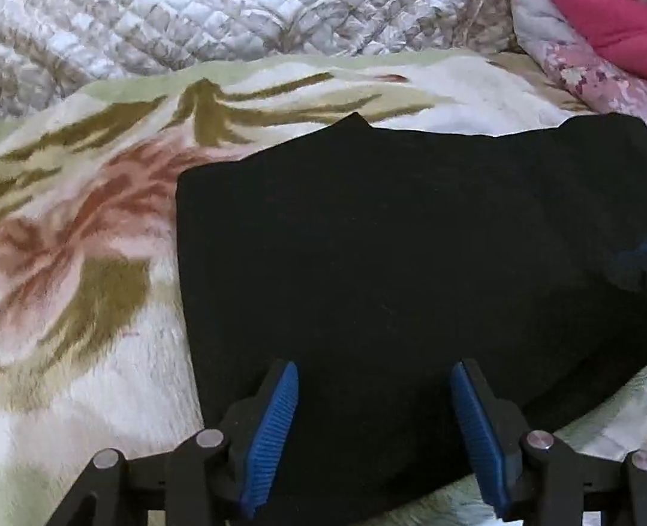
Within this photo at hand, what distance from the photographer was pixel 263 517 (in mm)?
95

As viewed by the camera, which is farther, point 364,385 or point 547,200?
point 547,200

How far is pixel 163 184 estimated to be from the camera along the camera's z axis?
0.745ft

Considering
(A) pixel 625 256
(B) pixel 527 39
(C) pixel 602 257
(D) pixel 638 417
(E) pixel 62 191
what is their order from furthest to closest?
(B) pixel 527 39 → (E) pixel 62 191 → (C) pixel 602 257 → (A) pixel 625 256 → (D) pixel 638 417

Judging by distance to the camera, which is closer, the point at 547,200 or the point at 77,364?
the point at 77,364

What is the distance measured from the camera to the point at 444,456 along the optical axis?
10.9 centimetres

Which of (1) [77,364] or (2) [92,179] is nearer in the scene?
(1) [77,364]

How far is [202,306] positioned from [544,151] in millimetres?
258

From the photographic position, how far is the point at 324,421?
118 mm

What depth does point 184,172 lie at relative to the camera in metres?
0.209

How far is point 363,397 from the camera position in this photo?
0.123m

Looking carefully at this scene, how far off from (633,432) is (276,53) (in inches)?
20.87

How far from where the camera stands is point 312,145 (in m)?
0.229

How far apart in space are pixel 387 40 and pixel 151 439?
54.3cm

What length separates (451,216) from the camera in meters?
0.184

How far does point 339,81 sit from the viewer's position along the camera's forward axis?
1.082 feet

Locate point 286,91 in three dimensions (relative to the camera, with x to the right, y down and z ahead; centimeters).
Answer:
(-4.0, -16.6, 33.3)

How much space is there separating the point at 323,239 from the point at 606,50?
51.9 cm

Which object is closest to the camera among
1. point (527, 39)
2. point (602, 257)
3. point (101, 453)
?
point (101, 453)

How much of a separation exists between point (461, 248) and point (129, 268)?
0.167m

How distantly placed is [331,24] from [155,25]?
0.781 ft

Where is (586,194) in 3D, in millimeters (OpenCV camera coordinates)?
(176, -48, 201)

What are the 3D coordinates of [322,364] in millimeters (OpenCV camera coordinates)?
(-1, 37, 131)
